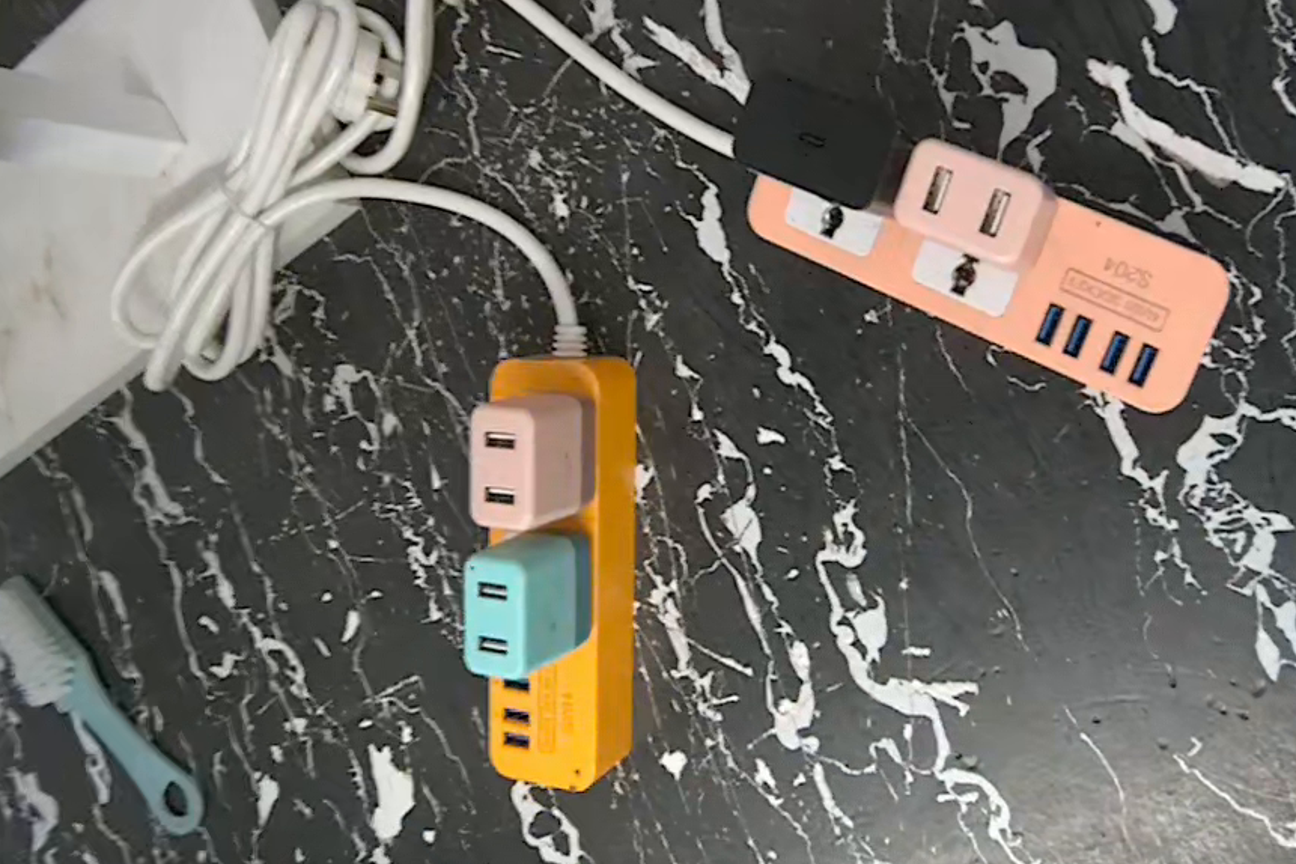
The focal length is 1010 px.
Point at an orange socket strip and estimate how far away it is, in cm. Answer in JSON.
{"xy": [566, 711], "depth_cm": 39.6}
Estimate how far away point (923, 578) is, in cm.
37.8
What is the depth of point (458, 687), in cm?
44.9
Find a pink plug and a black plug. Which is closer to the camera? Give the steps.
Pink plug: pixel (526, 435), depth ≈ 34.2 cm
Black plug: pixel (818, 140), depth ≈ 30.0 cm
Depths: 30.0 < 34.2
Closer: black plug
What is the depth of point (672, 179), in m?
0.402
